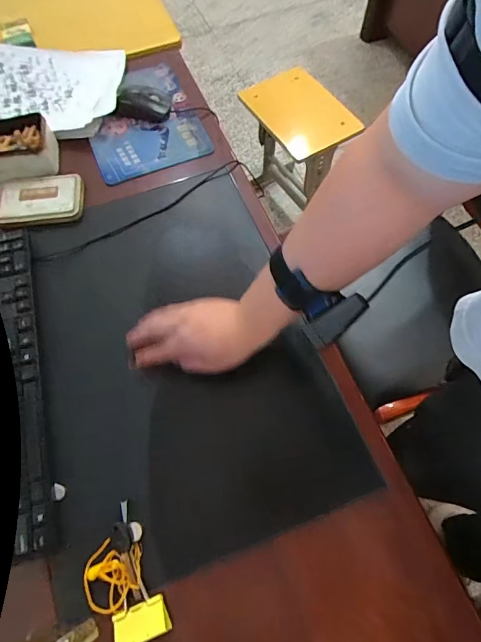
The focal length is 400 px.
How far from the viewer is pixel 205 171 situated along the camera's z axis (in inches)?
25.60

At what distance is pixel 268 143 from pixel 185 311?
3.685 ft

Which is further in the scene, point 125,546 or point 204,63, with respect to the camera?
point 204,63

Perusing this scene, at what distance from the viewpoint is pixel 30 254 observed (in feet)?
1.84

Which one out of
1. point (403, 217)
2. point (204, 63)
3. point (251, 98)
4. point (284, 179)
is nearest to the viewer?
point (403, 217)

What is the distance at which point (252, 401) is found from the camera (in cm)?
55.2

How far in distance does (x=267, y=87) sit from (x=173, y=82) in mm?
578

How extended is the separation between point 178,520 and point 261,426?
0.16 metres

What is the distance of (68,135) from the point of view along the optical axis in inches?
26.33

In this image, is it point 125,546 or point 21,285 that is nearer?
point 125,546

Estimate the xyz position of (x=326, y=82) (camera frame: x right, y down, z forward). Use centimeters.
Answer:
(37.7, -104.1, 176.3)

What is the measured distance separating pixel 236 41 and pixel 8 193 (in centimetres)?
175.0

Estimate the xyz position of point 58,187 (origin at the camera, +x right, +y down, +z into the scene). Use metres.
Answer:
(-0.282, -0.206, 0.616)

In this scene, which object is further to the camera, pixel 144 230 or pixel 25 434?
pixel 144 230

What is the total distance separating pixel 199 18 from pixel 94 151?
180.4 cm

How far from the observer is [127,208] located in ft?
2.01

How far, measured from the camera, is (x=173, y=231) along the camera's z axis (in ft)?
2.06

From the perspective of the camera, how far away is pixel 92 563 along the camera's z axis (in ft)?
1.35

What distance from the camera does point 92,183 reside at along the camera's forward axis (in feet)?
2.08

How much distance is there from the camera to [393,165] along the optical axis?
34.6cm

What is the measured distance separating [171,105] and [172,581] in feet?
2.31

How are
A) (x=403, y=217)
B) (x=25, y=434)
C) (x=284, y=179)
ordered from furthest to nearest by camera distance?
(x=284, y=179) > (x=25, y=434) > (x=403, y=217)

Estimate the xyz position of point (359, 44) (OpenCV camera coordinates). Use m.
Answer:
(0.542, -1.255, 1.841)
